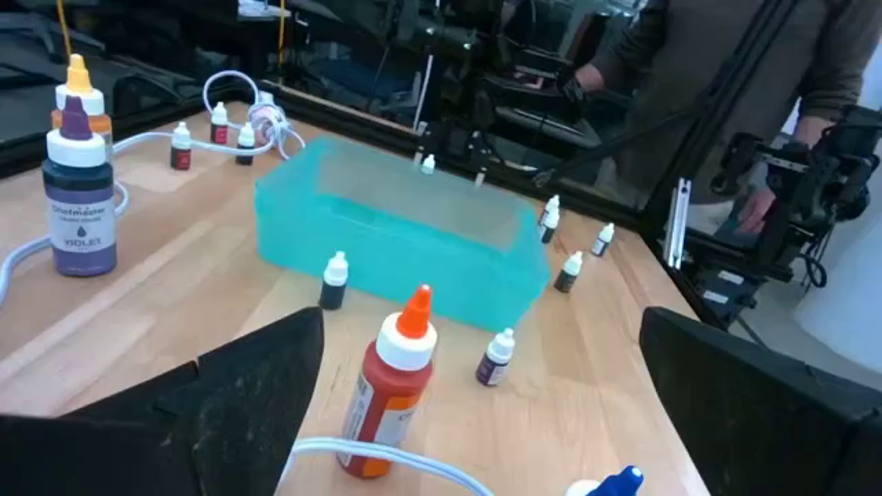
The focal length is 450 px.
### Would the purple bottle at pixel [77, 172] have to move leftward in the picture to reach its centre?
No.

### When listing objects in order starting from the image's right edge, does the white cap at pixel [338, 266] come after or before the gripper?
After.

### Which way, left or right, should a helper shove the purple bottle at pixel [77, 172], as seen by the camera, so the gap between it and the gripper grows?
Left.

### First claim: the orange bottle at pixel [396, 369] is nearer the camera than the white cap at pixel [338, 266]. Second claim: the white cap at pixel [338, 266] is nearer the camera than the orange bottle at pixel [396, 369]. Which is false, the first claim or the second claim?
The second claim.

